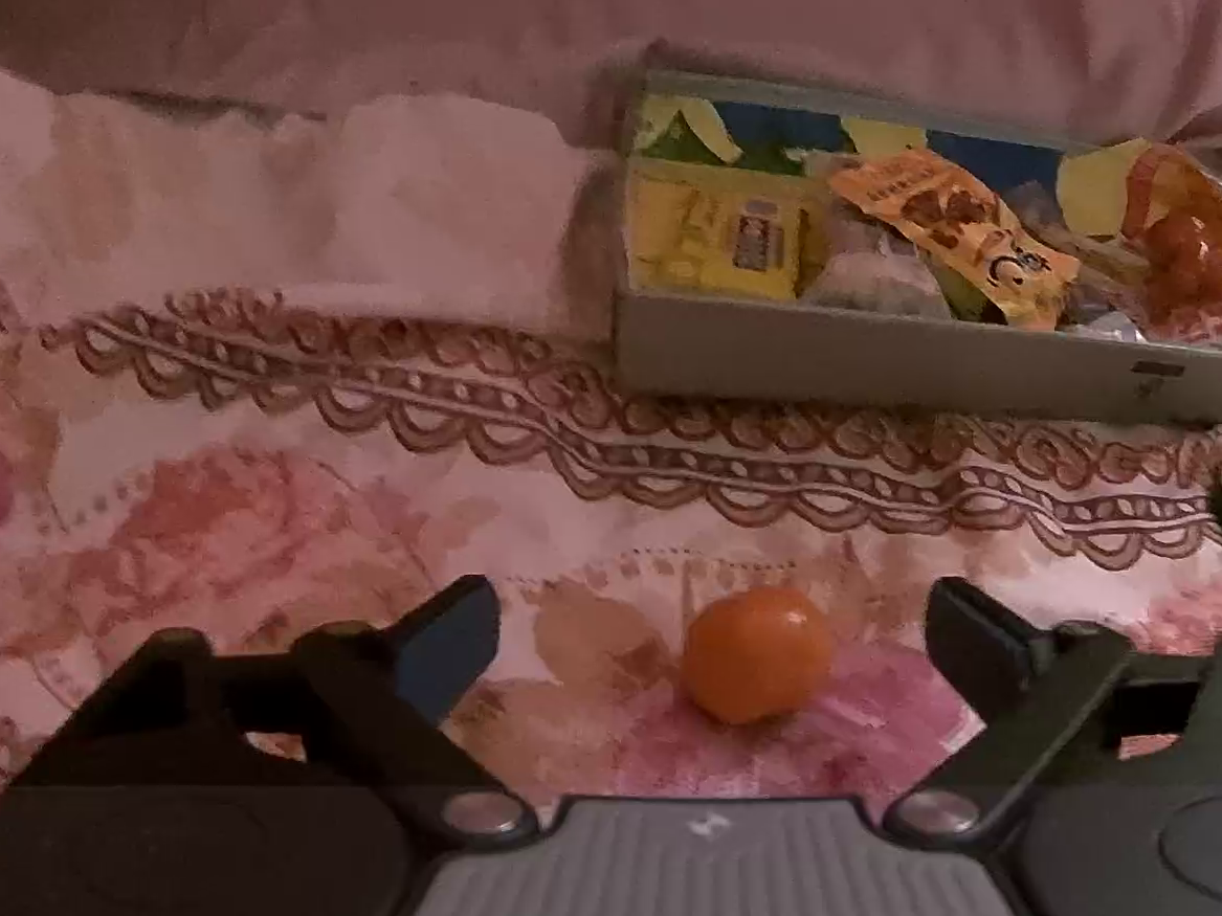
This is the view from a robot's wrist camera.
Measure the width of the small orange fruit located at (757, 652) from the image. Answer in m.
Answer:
0.034 m.
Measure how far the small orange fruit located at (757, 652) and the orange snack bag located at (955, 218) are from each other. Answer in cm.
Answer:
19.2 cm.
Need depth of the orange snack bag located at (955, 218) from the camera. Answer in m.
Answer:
0.281 m.
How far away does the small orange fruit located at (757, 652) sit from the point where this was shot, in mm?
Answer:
157 mm.
